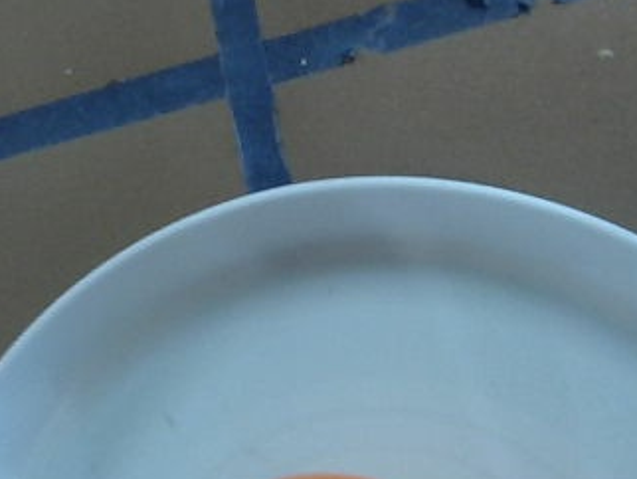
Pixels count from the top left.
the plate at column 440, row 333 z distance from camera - 176 mm.
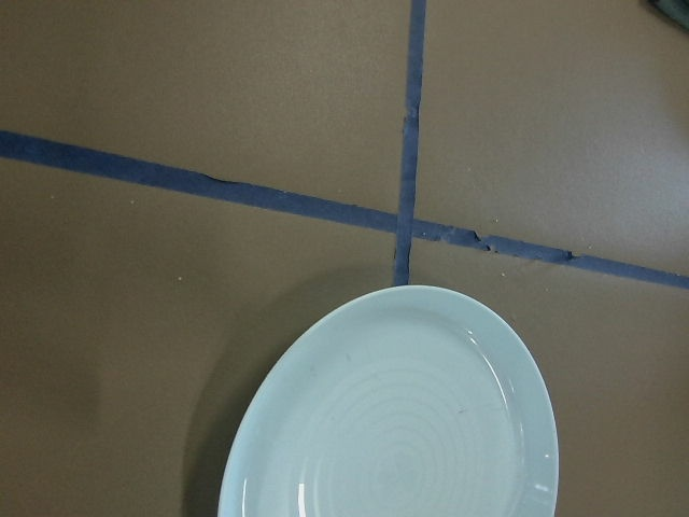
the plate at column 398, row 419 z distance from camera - 252 mm.
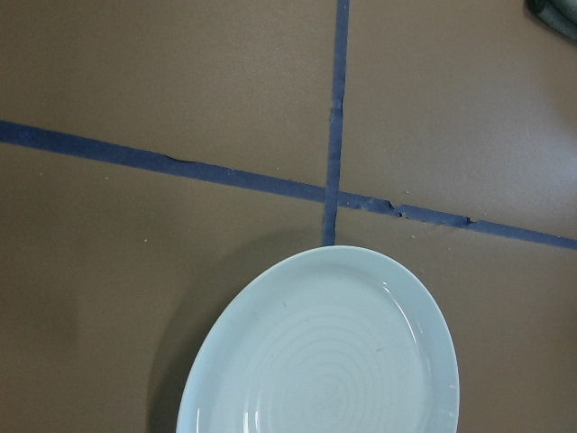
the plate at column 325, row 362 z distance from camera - 254 mm.
